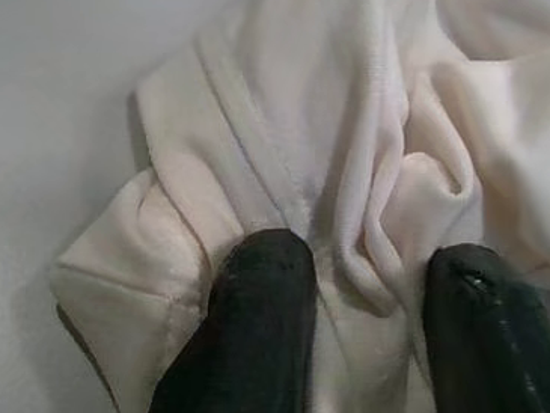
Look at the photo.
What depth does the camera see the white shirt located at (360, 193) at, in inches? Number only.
3.9

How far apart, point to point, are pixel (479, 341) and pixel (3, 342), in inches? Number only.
2.7

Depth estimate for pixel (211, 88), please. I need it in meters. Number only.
0.113

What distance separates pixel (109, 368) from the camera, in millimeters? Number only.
95

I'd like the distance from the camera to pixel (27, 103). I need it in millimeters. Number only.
119

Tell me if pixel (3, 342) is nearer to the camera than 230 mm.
Yes

